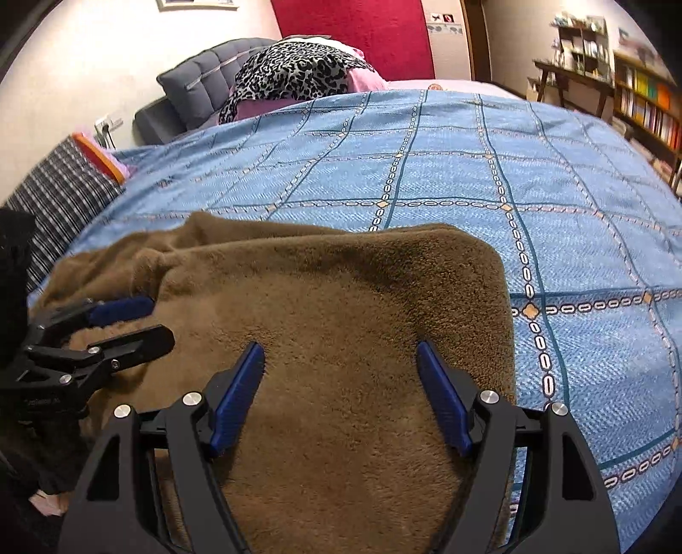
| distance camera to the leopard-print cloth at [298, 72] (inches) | 31.5 |
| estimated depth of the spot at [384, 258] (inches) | 5.1 |
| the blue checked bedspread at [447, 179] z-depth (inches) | 10.7 |
